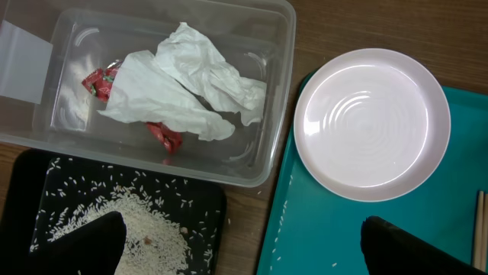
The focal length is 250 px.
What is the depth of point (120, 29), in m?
0.347
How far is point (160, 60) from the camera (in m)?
0.308
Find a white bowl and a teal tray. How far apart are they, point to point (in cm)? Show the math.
White bowl: pixel (374, 117), depth ≈ 32.1 cm
Teal tray: pixel (314, 241), depth ≈ 32.1 cm
Gap in the image plane ≈ 17.9 cm
Depth gap = 32.1 − 32.1 = 0.0 cm
Distance = √(gap in the image plane² + depth gap²) = √(17.9² + 0.0²) = 17.9 cm
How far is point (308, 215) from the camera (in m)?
0.324
